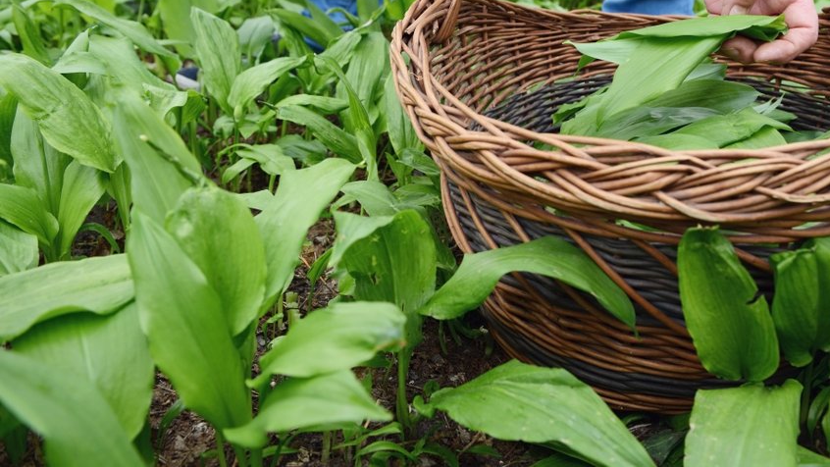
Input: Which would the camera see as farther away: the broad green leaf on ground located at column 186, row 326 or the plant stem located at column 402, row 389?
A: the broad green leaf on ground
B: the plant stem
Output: B: the plant stem
